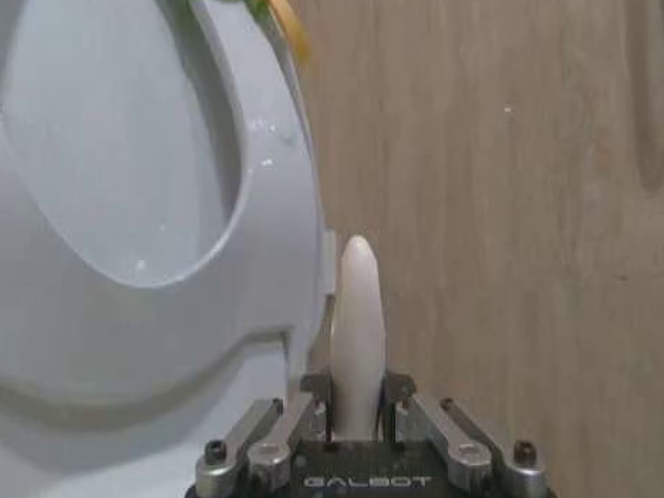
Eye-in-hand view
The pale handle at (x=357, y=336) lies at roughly 19.1 centimetres from the camera.
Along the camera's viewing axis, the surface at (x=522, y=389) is 63.6 centimetres out.
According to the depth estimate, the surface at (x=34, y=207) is 29.4 centimetres from the camera.
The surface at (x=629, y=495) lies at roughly 55.1 centimetres from the camera.
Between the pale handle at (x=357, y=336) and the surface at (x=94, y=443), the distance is 25.6 centimetres.
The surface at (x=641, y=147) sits 54.9 centimetres from the camera.
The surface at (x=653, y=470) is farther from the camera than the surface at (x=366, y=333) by 34.4 centimetres.
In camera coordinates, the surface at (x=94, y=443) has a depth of 34.4 centimetres.
